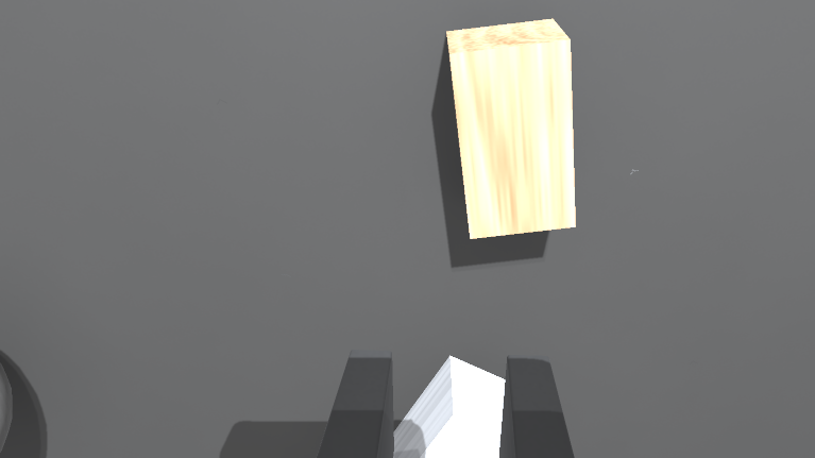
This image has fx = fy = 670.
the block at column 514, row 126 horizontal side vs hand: right
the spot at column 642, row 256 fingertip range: 16.2 cm
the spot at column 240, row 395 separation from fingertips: 19.4 cm
